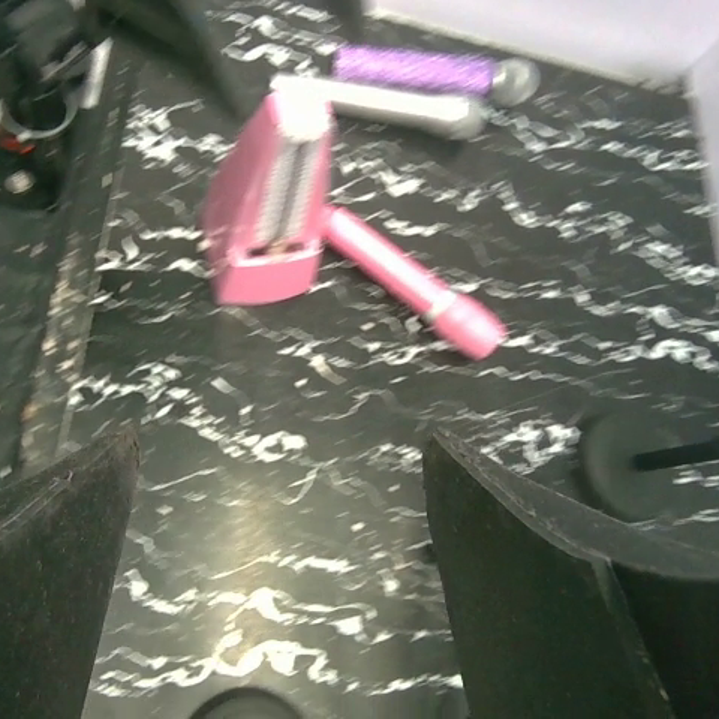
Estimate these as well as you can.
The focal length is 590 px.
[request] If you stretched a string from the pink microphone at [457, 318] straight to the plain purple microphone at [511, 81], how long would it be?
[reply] Roughly 31 centimetres in a straight line.
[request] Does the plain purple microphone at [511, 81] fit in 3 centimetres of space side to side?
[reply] Nope
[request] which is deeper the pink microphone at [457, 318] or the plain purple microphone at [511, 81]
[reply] The plain purple microphone is further away.
